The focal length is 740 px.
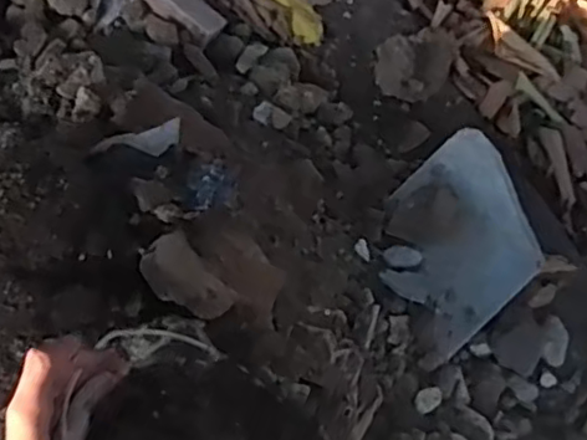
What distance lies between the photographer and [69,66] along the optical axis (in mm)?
827

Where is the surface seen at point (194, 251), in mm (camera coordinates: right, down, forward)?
(-102, 33, 756)

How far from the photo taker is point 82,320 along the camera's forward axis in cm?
69.2

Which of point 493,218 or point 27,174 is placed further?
point 493,218

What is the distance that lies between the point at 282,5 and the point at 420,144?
0.292m

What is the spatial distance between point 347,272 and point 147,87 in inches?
12.69

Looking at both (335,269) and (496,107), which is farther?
(496,107)

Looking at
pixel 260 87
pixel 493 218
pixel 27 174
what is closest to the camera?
pixel 27 174

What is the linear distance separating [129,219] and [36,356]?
316 mm

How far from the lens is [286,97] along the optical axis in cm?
99.4

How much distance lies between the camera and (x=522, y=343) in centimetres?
93.3

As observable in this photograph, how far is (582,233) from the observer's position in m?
1.059

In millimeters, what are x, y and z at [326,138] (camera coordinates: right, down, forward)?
(45, -111, 1005)

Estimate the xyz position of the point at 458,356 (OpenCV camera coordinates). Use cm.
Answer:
(20.8, 17.2, 94.2)

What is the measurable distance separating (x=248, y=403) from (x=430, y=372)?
1.219 ft

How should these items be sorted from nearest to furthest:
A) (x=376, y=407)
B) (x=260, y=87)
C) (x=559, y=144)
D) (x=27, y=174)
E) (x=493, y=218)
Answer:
(x=27, y=174) < (x=376, y=407) < (x=493, y=218) < (x=260, y=87) < (x=559, y=144)

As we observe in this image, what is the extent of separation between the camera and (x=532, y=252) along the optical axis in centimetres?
91.4

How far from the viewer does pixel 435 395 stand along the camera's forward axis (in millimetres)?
876

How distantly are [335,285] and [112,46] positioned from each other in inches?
17.27

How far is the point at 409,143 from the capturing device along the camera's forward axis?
1.045 meters

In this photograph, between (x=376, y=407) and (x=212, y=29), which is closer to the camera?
(x=376, y=407)

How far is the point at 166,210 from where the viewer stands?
0.759 m

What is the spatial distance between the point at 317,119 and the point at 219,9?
226 millimetres
